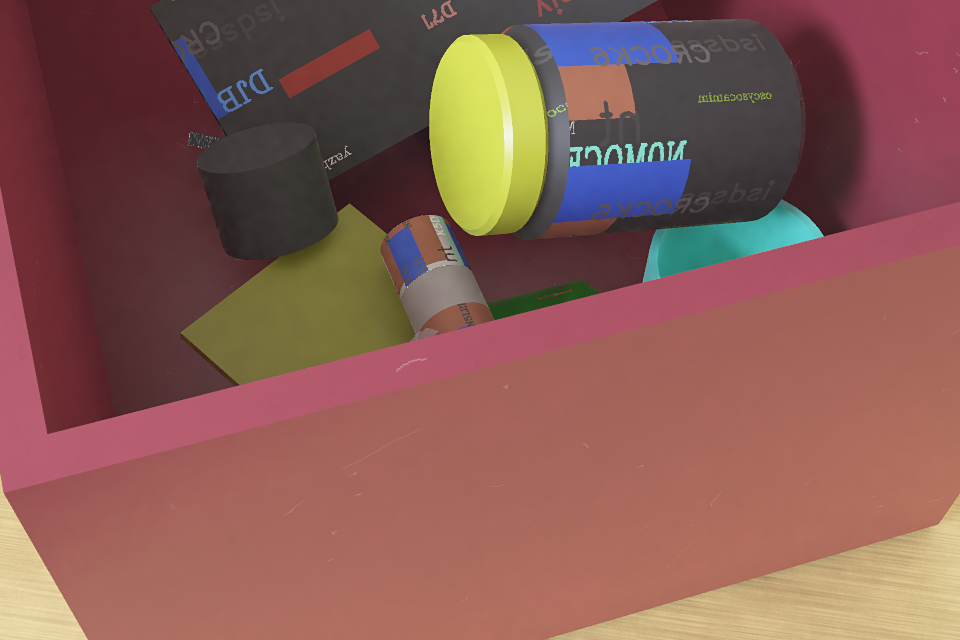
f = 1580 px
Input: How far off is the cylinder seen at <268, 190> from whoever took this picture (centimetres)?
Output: 53.3 cm
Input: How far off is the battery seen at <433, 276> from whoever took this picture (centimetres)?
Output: 52.3 cm
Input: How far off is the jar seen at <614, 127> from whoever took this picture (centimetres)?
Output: 49.1 cm
